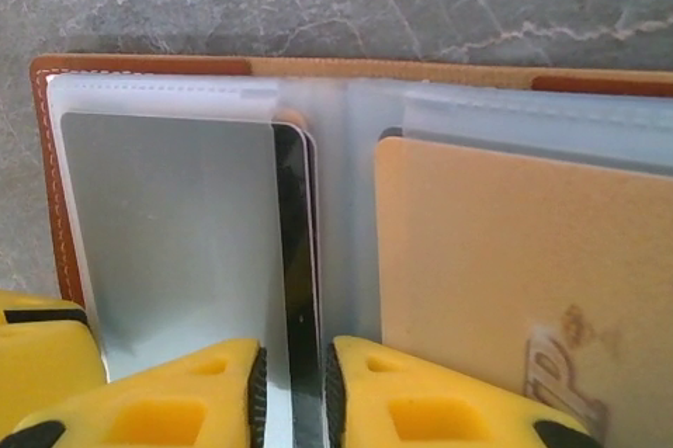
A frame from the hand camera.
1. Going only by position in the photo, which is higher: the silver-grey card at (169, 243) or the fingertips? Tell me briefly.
The silver-grey card at (169, 243) is higher in the photo.
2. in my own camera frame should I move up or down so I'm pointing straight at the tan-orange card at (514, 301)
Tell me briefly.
Up from the camera's view.
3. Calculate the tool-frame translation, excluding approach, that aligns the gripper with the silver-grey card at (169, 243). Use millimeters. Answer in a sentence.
Shift 23 mm to the left and 14 mm up.
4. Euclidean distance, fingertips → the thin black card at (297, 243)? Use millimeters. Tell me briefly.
roughly 22 mm
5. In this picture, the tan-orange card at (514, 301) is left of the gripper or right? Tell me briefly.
Right, as far as I can tell.
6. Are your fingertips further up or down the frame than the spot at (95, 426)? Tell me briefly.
In the frame, the fingertips appear further up.
